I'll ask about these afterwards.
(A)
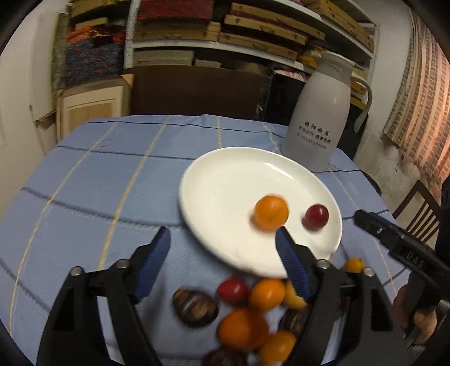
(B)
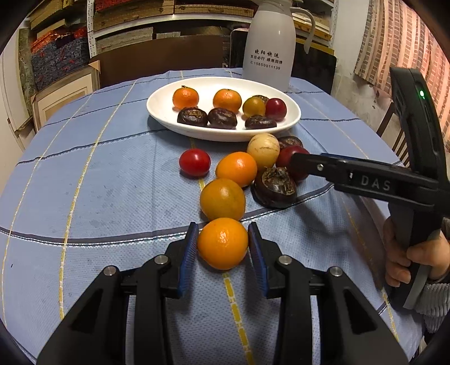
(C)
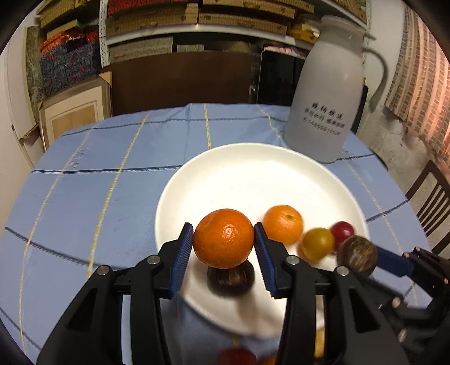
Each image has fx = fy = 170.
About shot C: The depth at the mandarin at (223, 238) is 10.3 centimeters.
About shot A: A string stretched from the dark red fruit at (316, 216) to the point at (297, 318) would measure 14.5 centimeters.
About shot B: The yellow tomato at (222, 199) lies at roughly 12.7 centimeters from the camera.
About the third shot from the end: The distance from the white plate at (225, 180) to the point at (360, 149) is 163.5 centimeters.
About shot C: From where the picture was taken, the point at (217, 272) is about 13.3 centimeters away.
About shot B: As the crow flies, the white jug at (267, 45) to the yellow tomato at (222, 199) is 41.3 centimeters.
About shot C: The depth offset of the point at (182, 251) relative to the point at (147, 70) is -65.3 centimeters.
